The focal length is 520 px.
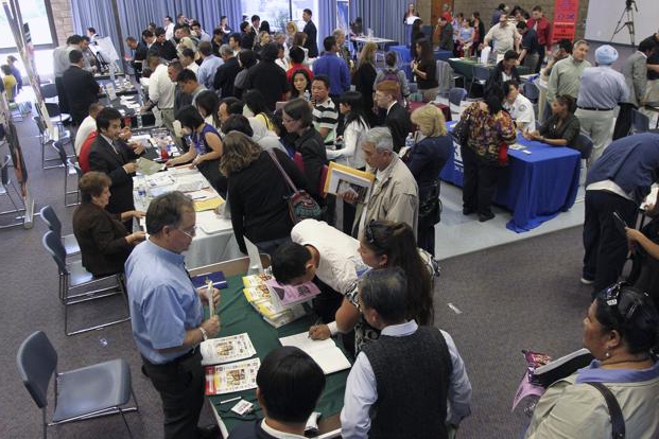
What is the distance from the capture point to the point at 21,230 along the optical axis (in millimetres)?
5492

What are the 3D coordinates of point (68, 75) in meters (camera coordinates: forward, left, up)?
(7.12, 3.61, 1.99)

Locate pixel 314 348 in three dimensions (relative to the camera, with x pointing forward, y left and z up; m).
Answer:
(2.27, 0.07, -0.57)

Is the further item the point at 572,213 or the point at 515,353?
the point at 572,213

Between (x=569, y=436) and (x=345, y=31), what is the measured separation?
442 inches

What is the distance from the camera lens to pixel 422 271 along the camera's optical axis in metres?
2.10

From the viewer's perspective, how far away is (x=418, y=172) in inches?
150

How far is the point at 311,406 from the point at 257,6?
14.6 m

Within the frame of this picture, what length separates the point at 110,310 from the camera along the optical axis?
402cm

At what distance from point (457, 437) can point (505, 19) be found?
338 inches

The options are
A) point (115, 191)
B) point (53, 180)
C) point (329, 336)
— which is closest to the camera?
point (329, 336)

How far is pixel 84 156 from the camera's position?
4109 millimetres

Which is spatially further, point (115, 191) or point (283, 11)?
point (283, 11)

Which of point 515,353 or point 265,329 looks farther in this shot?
point 515,353

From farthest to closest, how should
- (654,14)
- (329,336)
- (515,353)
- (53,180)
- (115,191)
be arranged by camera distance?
(654,14)
(53,180)
(115,191)
(515,353)
(329,336)

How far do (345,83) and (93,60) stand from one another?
5.21 m

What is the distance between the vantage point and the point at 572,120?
5141 mm

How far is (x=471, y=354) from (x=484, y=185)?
2.15 m

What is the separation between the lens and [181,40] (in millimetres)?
8438

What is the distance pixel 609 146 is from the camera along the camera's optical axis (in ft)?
11.2

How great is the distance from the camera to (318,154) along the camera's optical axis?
3.76 m

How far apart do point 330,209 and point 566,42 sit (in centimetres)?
471

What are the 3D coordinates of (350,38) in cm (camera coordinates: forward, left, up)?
(1312, -54, 460)
